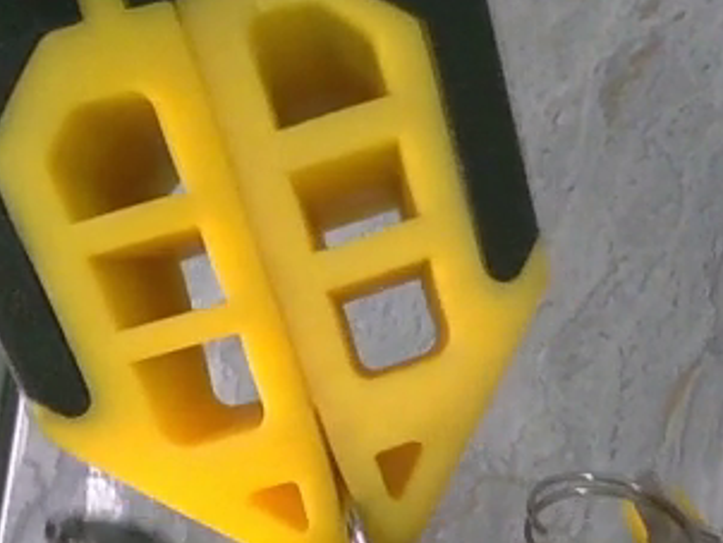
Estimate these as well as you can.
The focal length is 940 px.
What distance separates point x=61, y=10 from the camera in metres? 0.081 m
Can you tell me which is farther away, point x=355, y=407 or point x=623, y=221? point x=623, y=221
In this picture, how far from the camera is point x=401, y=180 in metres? 0.090 m
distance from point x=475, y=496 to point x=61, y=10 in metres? 0.192 m
